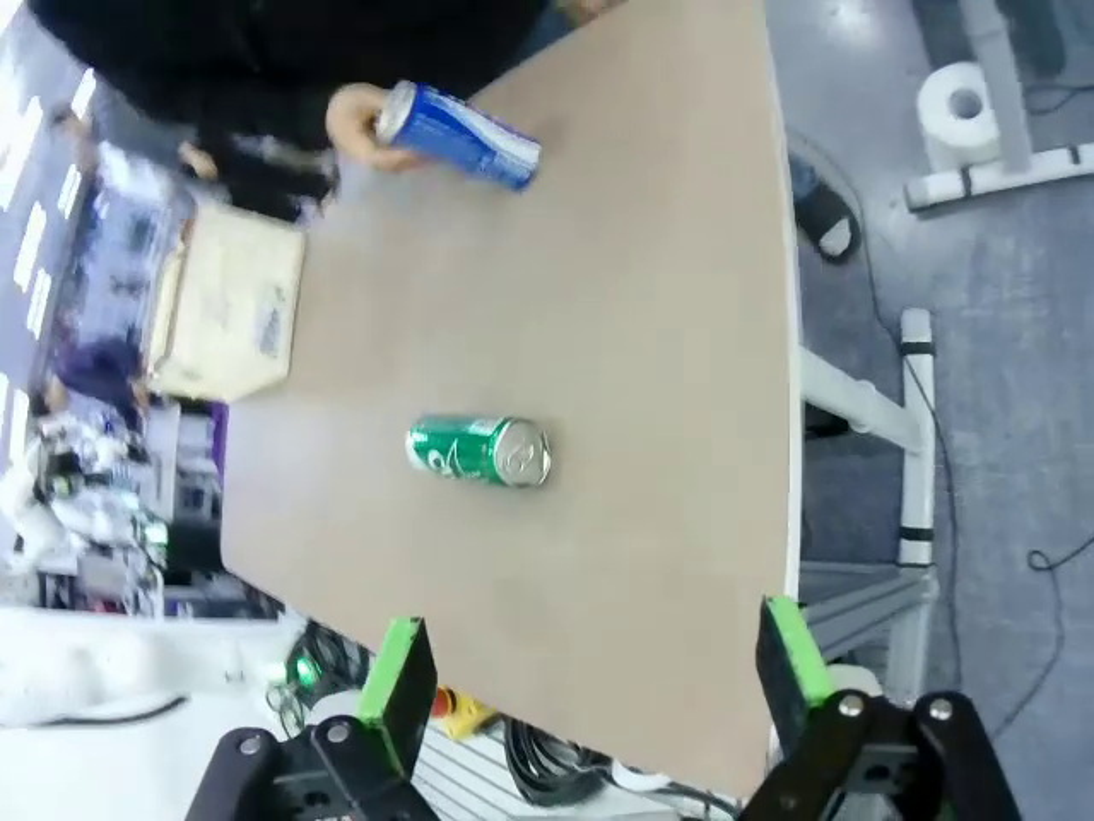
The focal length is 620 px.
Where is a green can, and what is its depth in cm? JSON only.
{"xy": [479, 452], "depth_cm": 41.6}
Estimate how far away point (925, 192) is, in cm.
104.2
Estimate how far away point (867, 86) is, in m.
1.170
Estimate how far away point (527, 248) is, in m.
0.473
